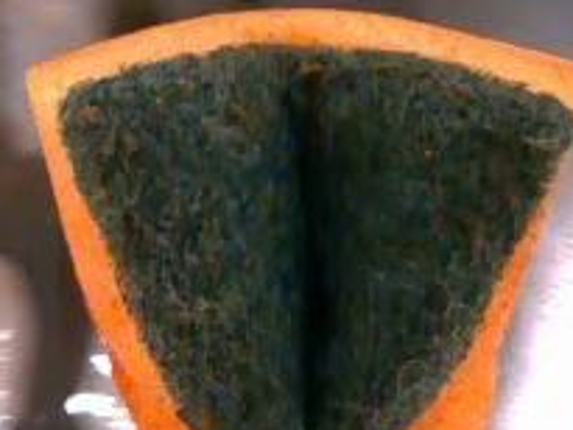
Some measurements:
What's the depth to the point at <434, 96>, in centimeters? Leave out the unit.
8.9

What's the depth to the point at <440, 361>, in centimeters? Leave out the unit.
8.7

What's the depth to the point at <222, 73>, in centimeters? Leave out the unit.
8.9

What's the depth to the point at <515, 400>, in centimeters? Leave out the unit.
17.4

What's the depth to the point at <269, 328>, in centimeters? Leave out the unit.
8.4

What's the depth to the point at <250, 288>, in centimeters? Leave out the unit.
8.5

